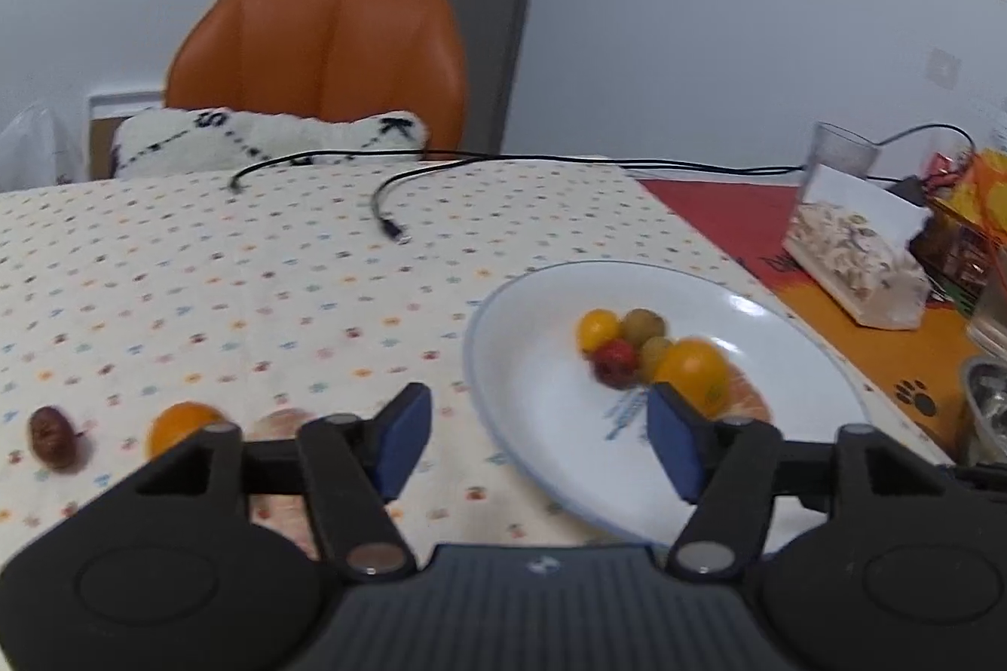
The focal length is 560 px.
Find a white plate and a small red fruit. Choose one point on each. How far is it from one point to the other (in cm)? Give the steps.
White plate: pixel (541, 405), depth: about 26.6 cm
Small red fruit: pixel (616, 361), depth: about 28.1 cm
Difference in the image plane: about 4.3 cm
Depth difference = 28.1 - 26.6 = 1.5 cm
Straight-line distance = sqrt(difference in the image plane^2 + depth difference^2) = sqrt(4.3^2 + 1.5^2) = 4.6 cm
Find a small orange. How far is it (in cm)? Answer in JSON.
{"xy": [181, 418], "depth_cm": 17.1}
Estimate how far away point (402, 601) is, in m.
0.049
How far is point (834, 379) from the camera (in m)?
0.277
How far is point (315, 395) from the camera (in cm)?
24.7
